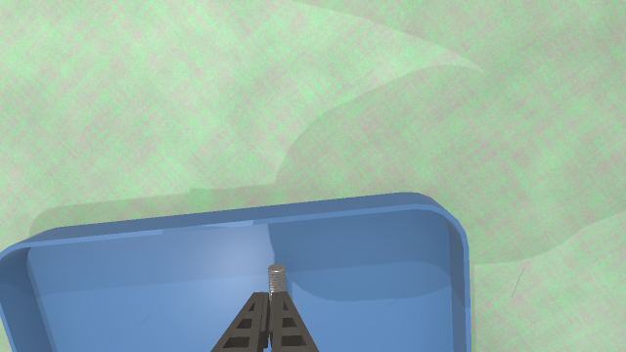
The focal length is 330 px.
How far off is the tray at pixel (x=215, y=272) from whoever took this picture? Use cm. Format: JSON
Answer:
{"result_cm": 15.9}
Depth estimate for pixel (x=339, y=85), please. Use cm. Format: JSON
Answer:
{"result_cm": 14.2}
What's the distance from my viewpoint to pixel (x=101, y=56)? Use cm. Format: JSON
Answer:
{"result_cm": 14.4}
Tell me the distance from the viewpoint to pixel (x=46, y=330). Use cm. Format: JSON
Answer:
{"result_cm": 17.0}
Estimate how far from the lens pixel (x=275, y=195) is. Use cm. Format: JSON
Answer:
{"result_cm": 15.3}
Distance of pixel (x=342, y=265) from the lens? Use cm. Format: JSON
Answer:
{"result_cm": 15.5}
